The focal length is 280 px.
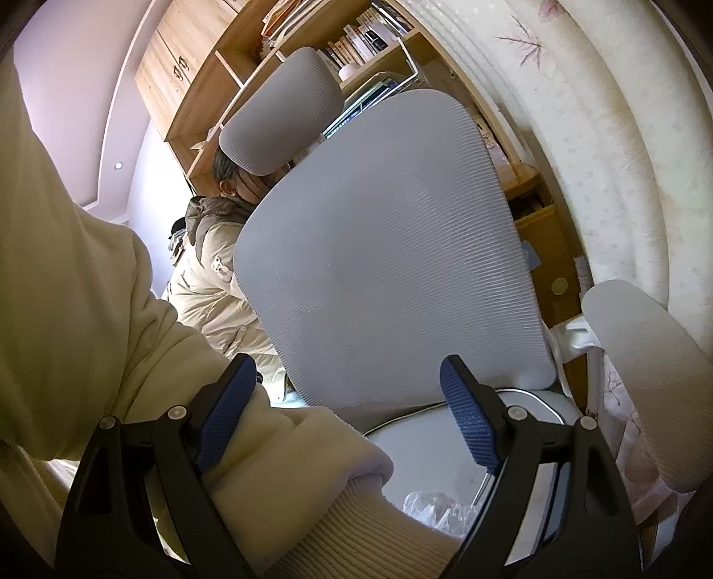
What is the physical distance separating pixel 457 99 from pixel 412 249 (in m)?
0.705

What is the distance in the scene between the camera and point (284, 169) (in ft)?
1.659

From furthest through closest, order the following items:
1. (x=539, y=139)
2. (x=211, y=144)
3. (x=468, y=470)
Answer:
1. (x=211, y=144)
2. (x=468, y=470)
3. (x=539, y=139)

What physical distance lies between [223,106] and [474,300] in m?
1.613

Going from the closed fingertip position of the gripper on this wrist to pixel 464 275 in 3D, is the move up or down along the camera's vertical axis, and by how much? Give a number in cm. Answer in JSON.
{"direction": "up", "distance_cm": 4.6}

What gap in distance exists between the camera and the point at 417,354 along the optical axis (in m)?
0.419

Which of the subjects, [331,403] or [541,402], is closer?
[541,402]

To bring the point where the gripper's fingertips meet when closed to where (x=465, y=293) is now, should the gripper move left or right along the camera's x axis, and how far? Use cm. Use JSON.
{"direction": "right", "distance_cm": 16.3}

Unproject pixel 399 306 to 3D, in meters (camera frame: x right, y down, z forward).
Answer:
(0.076, 0.036, 0.404)

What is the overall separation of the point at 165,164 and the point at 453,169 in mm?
2231

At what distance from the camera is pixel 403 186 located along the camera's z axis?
13.66 inches

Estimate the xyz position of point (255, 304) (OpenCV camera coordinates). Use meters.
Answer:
(-0.180, 0.042, 0.508)

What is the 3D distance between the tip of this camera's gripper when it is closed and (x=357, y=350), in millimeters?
329

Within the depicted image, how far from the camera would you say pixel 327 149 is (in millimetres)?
410

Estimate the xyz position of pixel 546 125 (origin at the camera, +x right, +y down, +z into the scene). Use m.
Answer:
(0.194, -0.154, 0.180)

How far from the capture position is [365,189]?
375 mm

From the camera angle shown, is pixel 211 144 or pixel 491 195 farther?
pixel 211 144

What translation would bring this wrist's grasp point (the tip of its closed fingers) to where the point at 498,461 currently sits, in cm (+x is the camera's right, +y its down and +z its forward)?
(3.7, 0.9, -7.9)

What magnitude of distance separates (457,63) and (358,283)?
2.037 ft

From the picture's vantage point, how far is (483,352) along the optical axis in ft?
1.255

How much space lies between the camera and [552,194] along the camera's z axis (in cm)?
34.1

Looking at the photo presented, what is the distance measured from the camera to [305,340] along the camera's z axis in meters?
0.478

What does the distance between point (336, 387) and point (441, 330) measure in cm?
22.4

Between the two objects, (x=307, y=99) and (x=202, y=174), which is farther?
(x=202, y=174)

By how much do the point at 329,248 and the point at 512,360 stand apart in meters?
0.347

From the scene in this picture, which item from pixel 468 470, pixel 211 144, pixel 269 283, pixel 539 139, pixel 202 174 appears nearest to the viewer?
pixel 539 139

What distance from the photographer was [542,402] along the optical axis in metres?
0.333
